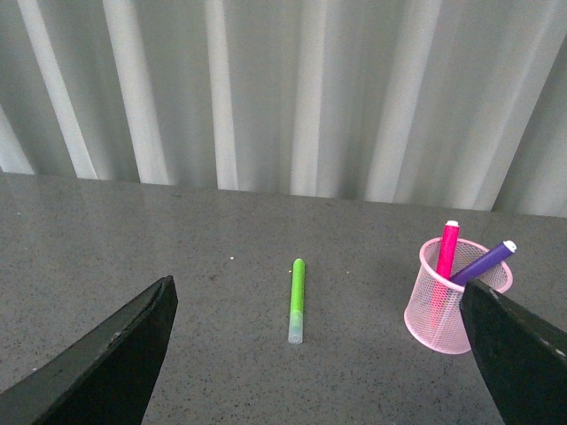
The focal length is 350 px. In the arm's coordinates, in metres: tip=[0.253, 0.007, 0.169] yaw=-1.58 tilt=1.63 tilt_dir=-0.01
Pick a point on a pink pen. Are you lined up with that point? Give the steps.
Pink pen: at (452, 227)
Spot straight below the gripper: below the picture
Error right in the picture ≈ 0.160 m
Error up in the picture ≈ 0.221 m
Picture right, in the arm's axes = (cos(yaw), sin(yaw)) = (cos(-1.58), sin(-1.58)) = (-0.009, -1.000)
Picture up, in the arm's axes = (-sin(yaw), cos(yaw)) = (1.000, -0.009)
Move = error right × picture right + error up × picture up = 0.160 × (-0.009, -1.000) + 0.221 × (1.000, -0.009) = (0.220, -0.162) m
New position = tip + move = (0.253, 0.007) + (0.220, -0.162) = (0.473, -0.155) m
Distance to move = √(0.220² + (-0.162)²) = 0.273 m
Lined up (within 0.02 m)? 0.273 ≥ 0.02, so no
